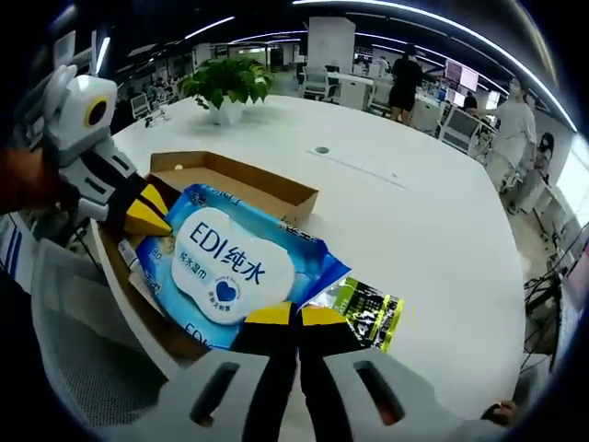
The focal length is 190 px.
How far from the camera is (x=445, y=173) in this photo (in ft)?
1.622

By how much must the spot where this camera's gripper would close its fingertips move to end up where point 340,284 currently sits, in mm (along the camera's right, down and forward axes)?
(52, 39, 129)

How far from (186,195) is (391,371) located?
0.204 metres

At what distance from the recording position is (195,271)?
0.137 metres

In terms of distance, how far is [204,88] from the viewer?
53.8 cm

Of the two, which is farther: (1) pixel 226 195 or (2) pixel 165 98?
(2) pixel 165 98

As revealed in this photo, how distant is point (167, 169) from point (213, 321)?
1.164 ft

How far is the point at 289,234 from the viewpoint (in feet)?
0.466

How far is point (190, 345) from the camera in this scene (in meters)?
0.187

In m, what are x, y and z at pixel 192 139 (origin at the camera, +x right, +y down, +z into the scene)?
(-0.384, -0.295, 0.615)

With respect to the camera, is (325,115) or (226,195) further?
(325,115)

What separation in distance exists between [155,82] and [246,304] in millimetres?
7333

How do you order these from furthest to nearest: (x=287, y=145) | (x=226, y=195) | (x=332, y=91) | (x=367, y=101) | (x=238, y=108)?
(x=332, y=91), (x=367, y=101), (x=238, y=108), (x=287, y=145), (x=226, y=195)

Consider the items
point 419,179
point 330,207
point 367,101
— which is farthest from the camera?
point 367,101

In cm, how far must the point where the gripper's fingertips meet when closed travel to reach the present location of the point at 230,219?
9.0

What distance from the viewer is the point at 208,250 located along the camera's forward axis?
0.475ft

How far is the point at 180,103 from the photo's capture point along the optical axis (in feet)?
4.068

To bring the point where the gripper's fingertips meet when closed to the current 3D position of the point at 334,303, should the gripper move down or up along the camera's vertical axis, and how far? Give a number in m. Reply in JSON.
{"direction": "down", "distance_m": 0.058}

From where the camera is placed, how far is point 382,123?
75.7cm

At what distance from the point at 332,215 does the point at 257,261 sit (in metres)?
0.239

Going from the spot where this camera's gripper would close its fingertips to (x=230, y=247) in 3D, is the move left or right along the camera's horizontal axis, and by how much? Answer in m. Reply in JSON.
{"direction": "left", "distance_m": 0.061}

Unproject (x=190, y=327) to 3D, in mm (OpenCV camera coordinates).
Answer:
(-81, 84, 116)

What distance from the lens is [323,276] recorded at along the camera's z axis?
0.119m

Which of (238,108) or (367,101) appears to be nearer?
(238,108)

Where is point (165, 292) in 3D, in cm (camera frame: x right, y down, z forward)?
(-11.0, 6.3, 12.8)

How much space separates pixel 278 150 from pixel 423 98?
2.973 meters

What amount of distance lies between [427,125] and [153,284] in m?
3.154
